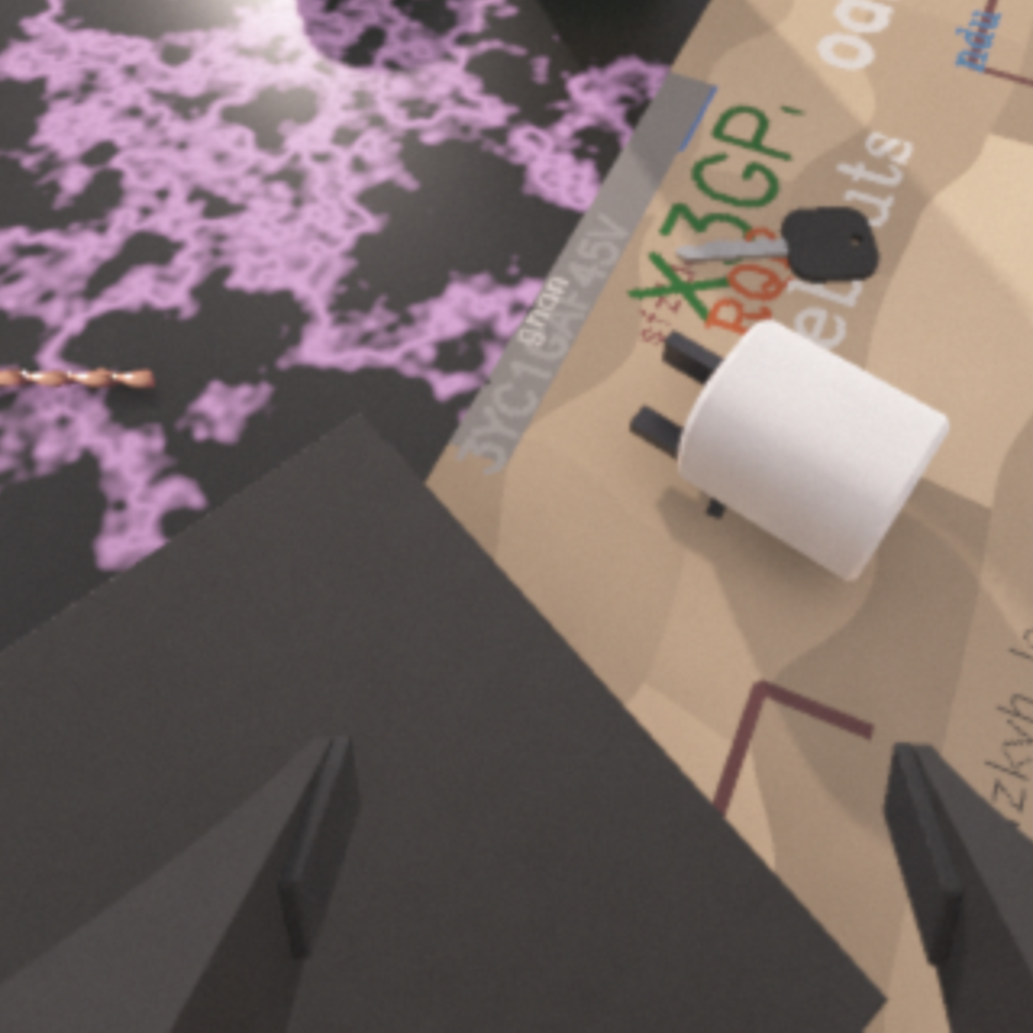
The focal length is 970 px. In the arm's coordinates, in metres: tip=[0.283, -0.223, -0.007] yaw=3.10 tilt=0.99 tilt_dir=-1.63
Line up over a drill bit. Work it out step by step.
Drill bit: at (1, 379)
Where the gripper would land if lowered straight down: (616, 811)
Error right in the picture: about -0.152 m
Error up in the picture: about 0.101 m
Picture right, in the arm's axes = (cos(yaw), sin(yaw)) = (cos(3.10), sin(3.10)) = (-0.999, 0.042)
Picture up, in the arm's axes = (-sin(yaw), cos(yaw)) = (-0.042, -0.999)
Move = error right * picture right + error up * picture up = -0.152 * (-0.999, 0.042) + 0.101 * (-0.042, -0.999) = (0.148, -0.107) m
Goal = tip + move = (0.283, -0.223) + (0.148, -0.107) = (0.431, -0.330) m
Distance to move = sqrt(0.148^2 + (-0.107)^2) = 0.183 m
Lined up to begin with (within 0.02 m)? 0.183 >= 0.02, so no
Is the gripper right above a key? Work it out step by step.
Key: at (805, 246)
Where the gripper would land if lowered straight down: (616, 811)
Error right in the picture: about 0.050 m
Error up in the picture: about 0.152 m
Picture right, in the arm's axes = (cos(yaw), sin(yaw)) = (cos(3.10), sin(3.10)) = (-0.999, 0.042)
Picture up, in the arm's axes = (-sin(yaw), cos(yaw)) = (-0.042, -0.999)
Move = error right * picture right + error up * picture up = 0.050 * (-0.999, 0.042) + 0.152 * (-0.042, -0.999) = (-0.056, -0.150) m
Goal = tip + move = (0.283, -0.223) + (-0.056, -0.150) = (0.227, -0.373) m
Distance to move = sqrt((-0.056)^2 + (-0.150)^2) = 0.160 m
Lined up (within 0.02 m)? 0.160 >= 0.02, so no
